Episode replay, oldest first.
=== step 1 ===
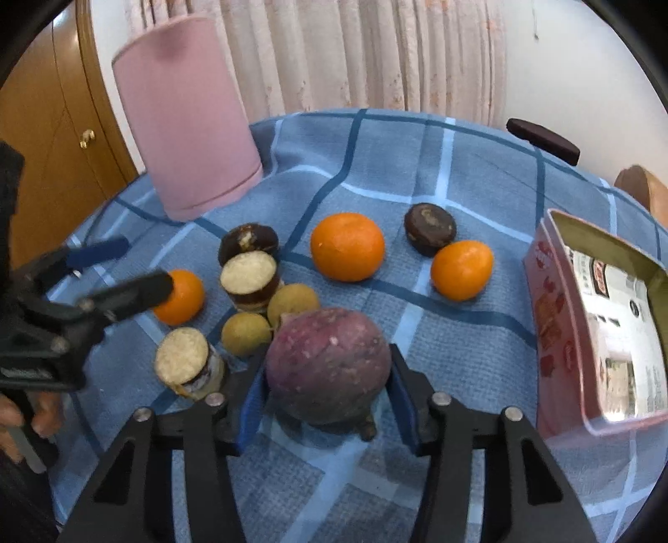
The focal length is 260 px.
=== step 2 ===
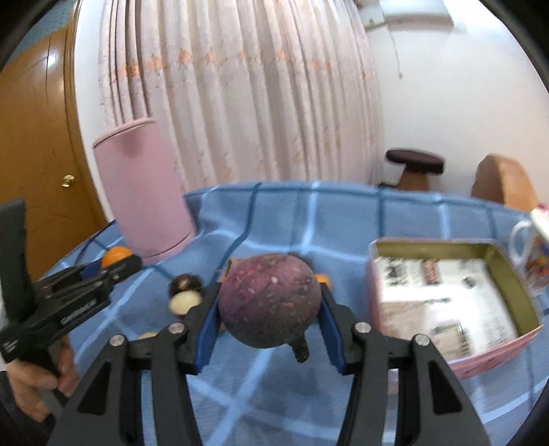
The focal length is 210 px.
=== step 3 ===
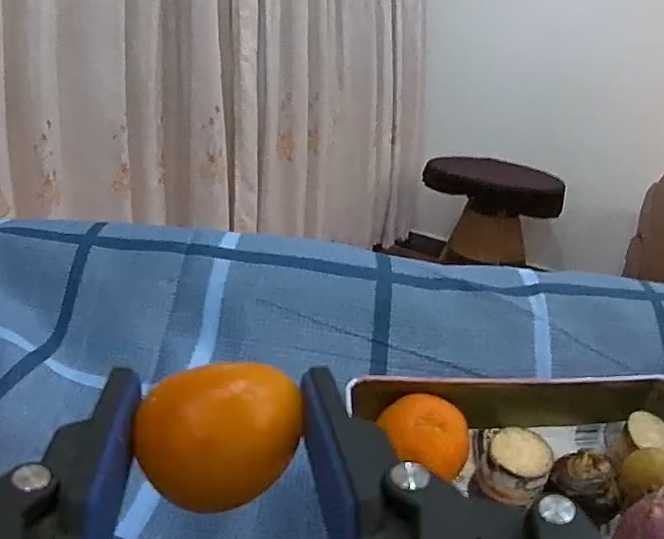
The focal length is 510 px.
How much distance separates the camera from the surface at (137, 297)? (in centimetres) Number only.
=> 31.3
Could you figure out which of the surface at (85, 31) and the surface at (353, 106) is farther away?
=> surface at (353, 106)
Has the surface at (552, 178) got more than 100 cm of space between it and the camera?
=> Yes
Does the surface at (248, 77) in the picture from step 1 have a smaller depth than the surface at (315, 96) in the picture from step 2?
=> Yes
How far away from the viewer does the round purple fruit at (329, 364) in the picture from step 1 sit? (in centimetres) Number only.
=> 8.3
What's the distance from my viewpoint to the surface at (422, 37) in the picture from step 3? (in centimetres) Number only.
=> 231.1
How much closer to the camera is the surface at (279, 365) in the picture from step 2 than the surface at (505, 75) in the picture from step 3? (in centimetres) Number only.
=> 211.9
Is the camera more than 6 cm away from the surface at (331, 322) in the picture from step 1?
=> Yes
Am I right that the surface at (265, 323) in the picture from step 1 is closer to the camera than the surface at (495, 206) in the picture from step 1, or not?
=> Yes
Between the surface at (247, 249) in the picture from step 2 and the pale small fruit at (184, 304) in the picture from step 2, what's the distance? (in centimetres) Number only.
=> 13.2
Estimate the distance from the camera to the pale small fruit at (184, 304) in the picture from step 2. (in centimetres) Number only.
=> 19.3
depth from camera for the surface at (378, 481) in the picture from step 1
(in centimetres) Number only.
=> 8.7
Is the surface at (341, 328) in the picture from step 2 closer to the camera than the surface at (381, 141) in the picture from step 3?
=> Yes
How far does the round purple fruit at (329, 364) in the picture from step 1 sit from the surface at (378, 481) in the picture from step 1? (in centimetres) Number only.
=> 6.3
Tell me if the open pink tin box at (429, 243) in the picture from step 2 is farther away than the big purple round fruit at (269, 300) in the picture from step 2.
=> Yes
